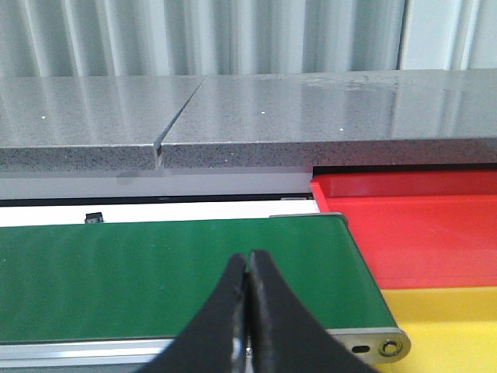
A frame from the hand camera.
With depth held fixed, what translation aligns the gripper with the yellow tray at pixel (449, 324)?

right by 0.174 meters / down by 0.169 meters

Which way must you shift to be aligned with the red tray at pixel (423, 227): left or right?

right

Along the tool's pointing axis, how far past the tip is the red tray at pixel (423, 227)?

approx. 0.340 meters

